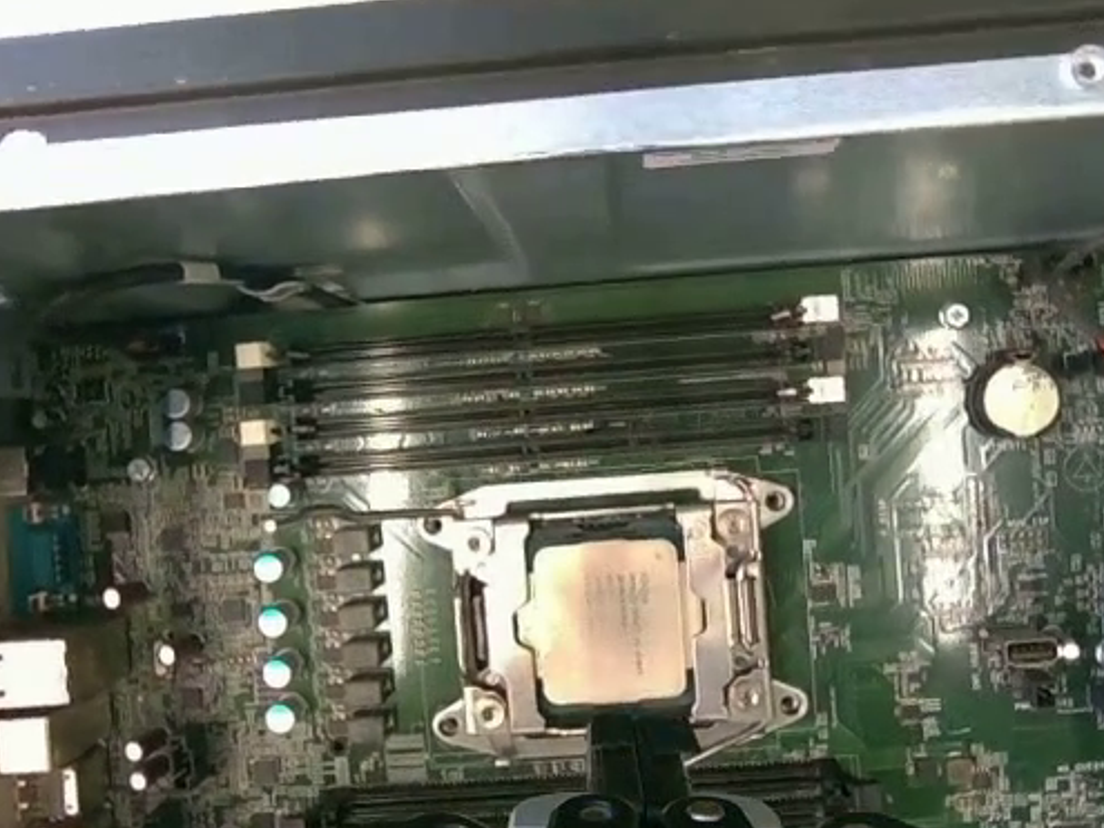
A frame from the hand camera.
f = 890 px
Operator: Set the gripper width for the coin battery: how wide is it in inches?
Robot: 0.9in
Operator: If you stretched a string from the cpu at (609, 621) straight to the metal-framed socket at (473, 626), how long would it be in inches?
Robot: 1.5in
